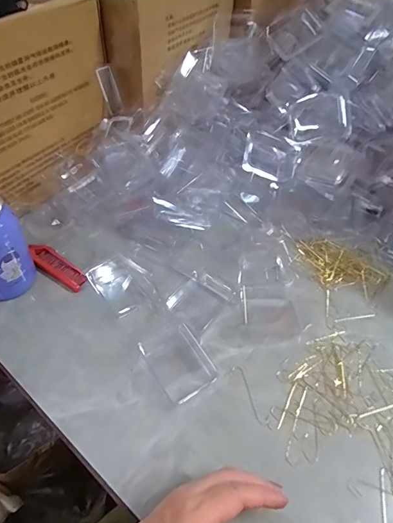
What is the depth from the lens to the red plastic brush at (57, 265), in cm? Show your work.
Edge pixels: (28, 245), (82, 286)
Real size parallel to the image plane ≈ 9.3 cm
Size in the image = √((82 − 28)² + (286 − 245)²) = 68 px
Focal length ≈ 370 px
Depth = focal length × real size ÷ size in the image = 370 × 9.3 ÷ 68 = 50.6 cm
